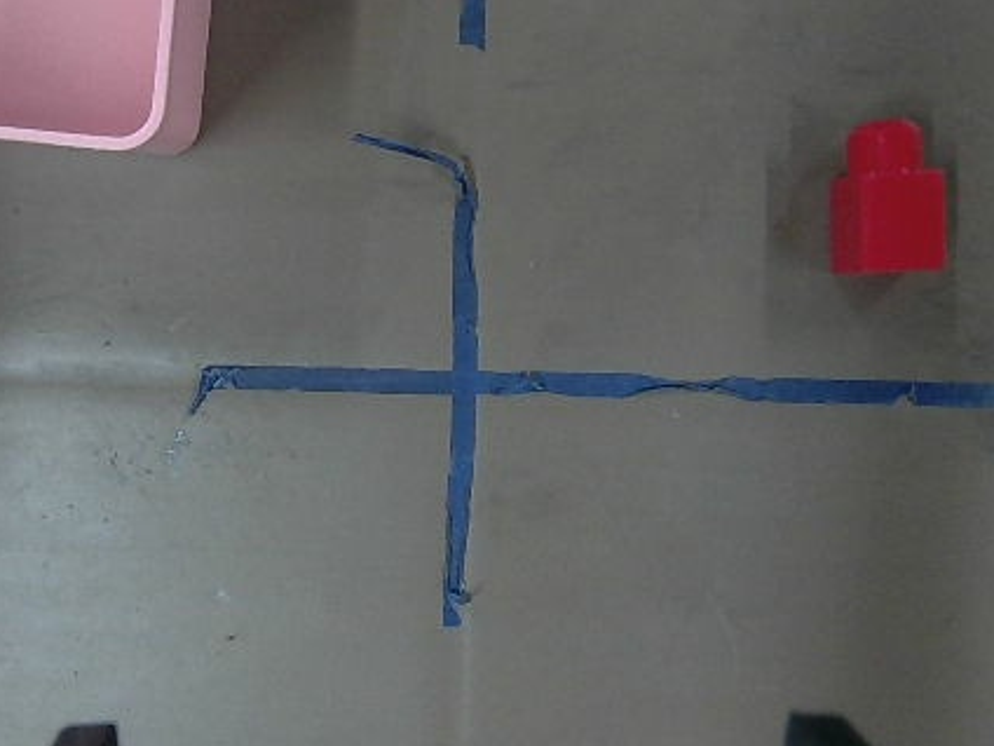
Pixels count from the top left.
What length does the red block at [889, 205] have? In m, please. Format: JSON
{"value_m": 0.059}
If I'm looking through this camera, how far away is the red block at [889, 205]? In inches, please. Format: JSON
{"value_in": 15.9}
